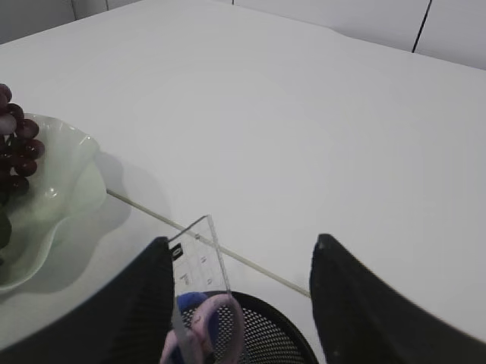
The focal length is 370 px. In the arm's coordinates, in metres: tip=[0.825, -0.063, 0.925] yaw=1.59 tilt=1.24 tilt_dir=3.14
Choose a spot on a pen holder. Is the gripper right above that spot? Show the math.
Pen holder: at (266, 334)
Spot straight below the gripper: (228, 325)
Gap right in the image ≈ 0.018 m
Gap up in the image ≈ 0.003 m
Image right, in the arm's axes = (cos(yaw), sin(yaw)) = (cos(1.59), sin(1.59)) = (-0.019, 1.000)
Image up, in the arm's axes = (-sin(yaw), cos(yaw)) = (-1.000, -0.019)
Move = gap right * image right + gap up * image up = 0.018 * (-0.019, 1.000) + 0.003 * (-1.000, -0.019) = (-0.003, 0.018) m
Goal = tip + move = (0.825, -0.063) + (-0.003, 0.018) = (0.822, -0.045) m
Distance to move = sqrt((-0.003)^2 + 0.018^2) = 0.018 m
Lined up (within 0.02 m)? 0.018 < 0.02, so yes
